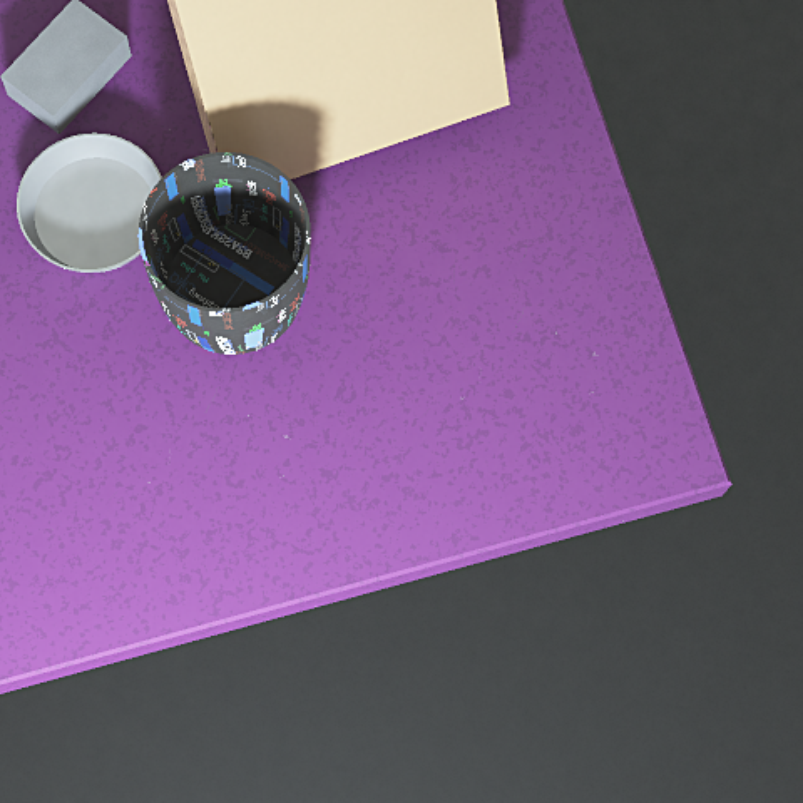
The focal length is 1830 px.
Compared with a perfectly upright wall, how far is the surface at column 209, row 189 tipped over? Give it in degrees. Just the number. 3
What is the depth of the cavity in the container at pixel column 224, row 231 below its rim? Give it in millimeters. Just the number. 80
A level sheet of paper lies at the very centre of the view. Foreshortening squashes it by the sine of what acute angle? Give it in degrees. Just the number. 73
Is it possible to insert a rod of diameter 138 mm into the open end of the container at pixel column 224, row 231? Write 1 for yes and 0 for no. 0
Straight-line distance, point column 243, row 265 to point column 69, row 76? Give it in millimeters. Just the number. 141
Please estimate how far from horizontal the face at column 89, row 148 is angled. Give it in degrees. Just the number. 69
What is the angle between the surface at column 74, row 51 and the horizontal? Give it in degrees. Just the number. 0
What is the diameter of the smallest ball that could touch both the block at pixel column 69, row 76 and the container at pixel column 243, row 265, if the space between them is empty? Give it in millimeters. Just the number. 92
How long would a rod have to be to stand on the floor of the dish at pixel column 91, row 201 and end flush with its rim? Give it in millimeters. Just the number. 16
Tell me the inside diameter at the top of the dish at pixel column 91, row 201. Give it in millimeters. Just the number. 78
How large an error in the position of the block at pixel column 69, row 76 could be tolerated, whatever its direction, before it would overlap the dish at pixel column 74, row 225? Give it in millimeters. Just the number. 13
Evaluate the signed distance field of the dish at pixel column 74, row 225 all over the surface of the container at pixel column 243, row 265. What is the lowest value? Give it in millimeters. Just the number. 7
